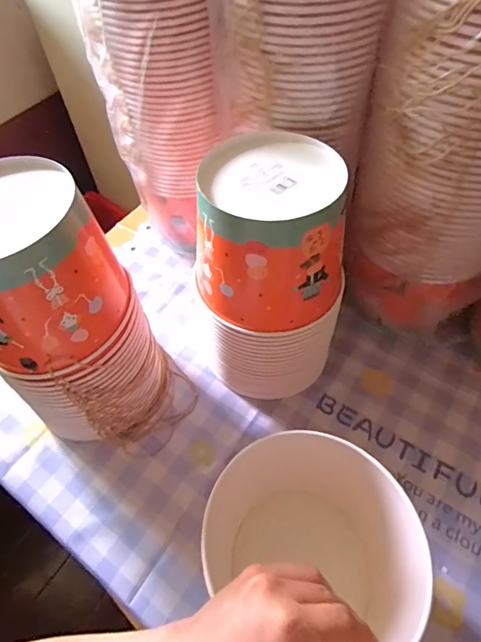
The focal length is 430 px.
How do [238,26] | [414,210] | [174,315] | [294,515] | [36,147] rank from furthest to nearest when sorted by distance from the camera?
[36,147] > [174,315] > [294,515] > [414,210] > [238,26]

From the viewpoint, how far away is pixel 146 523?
0.474m

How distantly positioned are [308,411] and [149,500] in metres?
0.211

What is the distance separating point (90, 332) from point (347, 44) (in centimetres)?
33.7

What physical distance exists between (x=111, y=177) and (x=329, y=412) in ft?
3.351

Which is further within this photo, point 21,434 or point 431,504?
point 21,434

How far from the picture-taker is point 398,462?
50.7 cm

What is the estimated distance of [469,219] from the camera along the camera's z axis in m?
0.408

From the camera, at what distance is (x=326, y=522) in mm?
470

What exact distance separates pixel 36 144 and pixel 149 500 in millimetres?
919

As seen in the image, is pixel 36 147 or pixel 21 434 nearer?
pixel 21 434

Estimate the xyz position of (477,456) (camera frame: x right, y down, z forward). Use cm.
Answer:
(26.3, 14.7, 51.0)

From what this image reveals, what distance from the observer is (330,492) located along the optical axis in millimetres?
480

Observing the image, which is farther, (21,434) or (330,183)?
(21,434)

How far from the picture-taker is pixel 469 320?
1.871 feet

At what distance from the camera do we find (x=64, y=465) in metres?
0.507

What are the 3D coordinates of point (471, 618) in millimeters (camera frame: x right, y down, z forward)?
(208, 267, 429)

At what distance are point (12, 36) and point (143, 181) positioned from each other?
0.789 m

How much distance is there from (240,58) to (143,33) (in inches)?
4.50

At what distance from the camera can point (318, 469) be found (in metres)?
0.487

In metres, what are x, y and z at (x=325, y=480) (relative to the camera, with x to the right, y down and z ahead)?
(0.090, 0.169, 0.484)

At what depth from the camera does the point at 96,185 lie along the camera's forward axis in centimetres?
122.8

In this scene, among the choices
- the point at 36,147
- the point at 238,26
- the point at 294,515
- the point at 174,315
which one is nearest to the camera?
the point at 238,26
